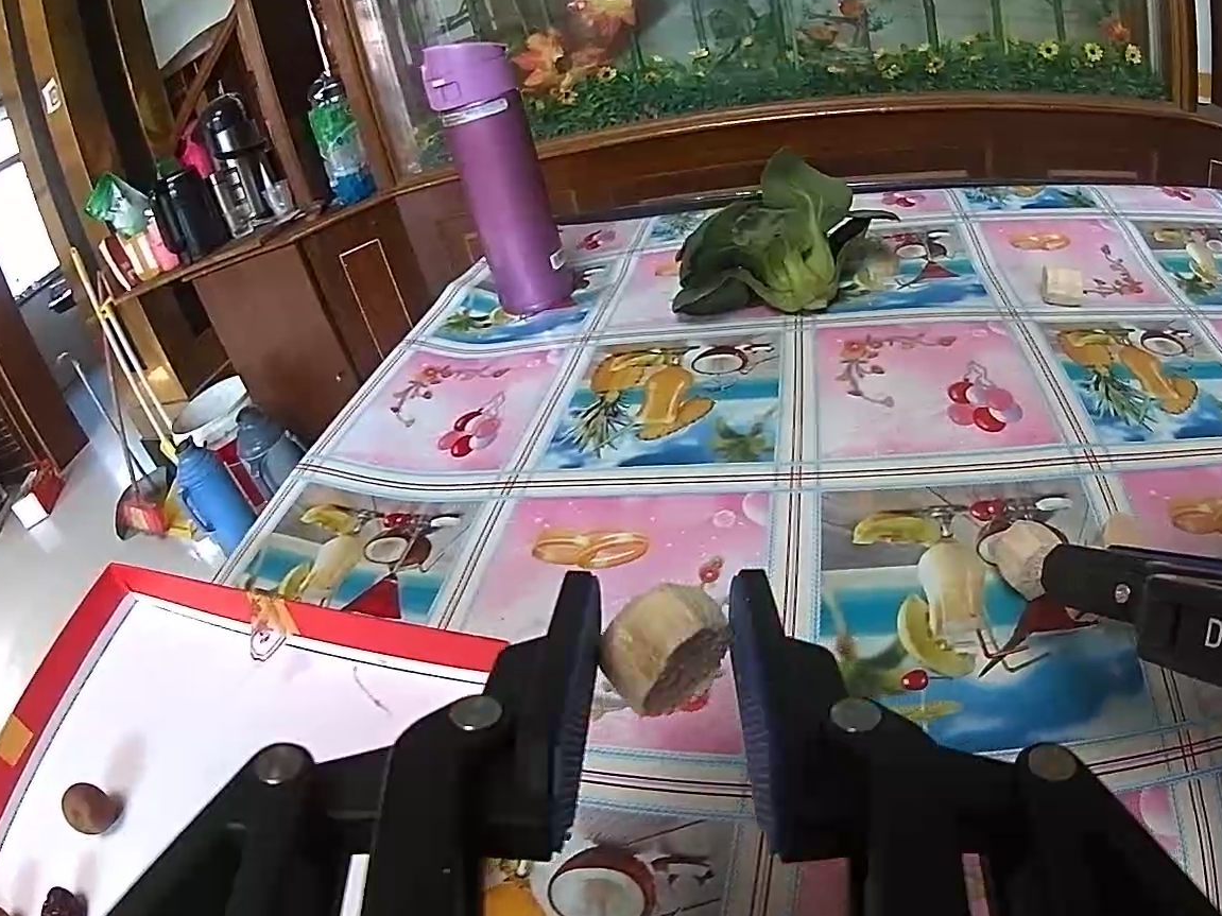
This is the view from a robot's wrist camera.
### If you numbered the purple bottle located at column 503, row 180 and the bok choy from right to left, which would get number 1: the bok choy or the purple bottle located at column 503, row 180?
The bok choy.

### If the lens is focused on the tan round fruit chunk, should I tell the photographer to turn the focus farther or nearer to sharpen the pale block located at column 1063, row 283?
Farther.

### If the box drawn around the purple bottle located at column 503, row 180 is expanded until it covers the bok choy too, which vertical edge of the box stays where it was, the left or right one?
Left.

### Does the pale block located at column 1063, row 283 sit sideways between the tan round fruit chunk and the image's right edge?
Yes.

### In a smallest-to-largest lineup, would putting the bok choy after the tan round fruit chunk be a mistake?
No.

